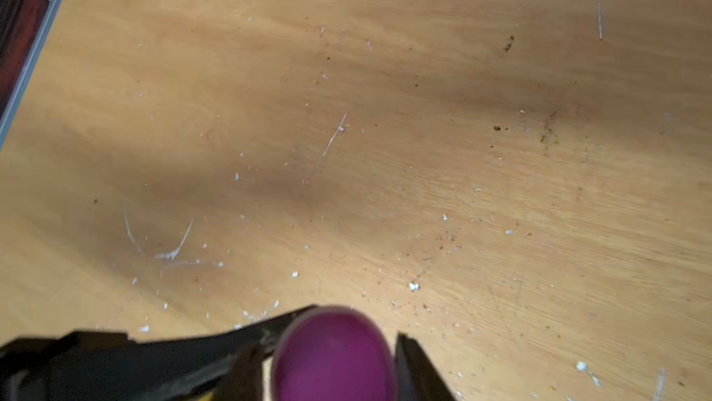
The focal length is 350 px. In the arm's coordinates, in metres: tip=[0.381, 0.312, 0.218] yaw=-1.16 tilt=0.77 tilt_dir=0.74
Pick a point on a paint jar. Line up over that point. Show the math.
Paint jar: pixel (332, 365)
Going straight down, the gripper lands at: (321, 361)
Gap right in the image ≈ 0.004 m
Gap up in the image ≈ -0.001 m
Image right, in the arm's axes = (cos(yaw), sin(yaw)) = (cos(-1.16), sin(-1.16)) = (0.399, -0.917)
Image up, in the arm's axes = (-sin(yaw), cos(yaw)) = (0.917, 0.399)
Move = gap right · image right + gap up · image up = 0.004 · (0.399, -0.917) + (-0.001) · (0.917, 0.399) = (0.001, -0.004) m
Target = tip + move = (0.381, 0.312) + (0.001, -0.004) = (0.382, 0.308) m
Length of the move = √(0.001² + (-0.004)²) = 0.004 m
Already lined up (within 0.02 m)? 0.004 < 0.02, so yes
